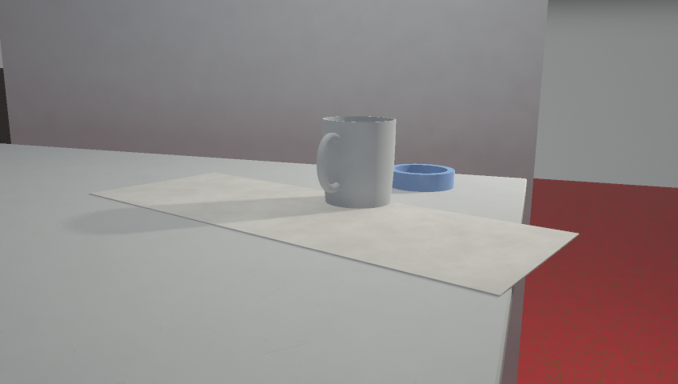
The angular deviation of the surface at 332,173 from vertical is 3°.
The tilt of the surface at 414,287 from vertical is 90°.
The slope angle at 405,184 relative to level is 90°.
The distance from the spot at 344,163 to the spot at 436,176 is 17.2 cm.
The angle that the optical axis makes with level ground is 12°.
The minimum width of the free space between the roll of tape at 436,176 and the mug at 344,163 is 5.9 cm.
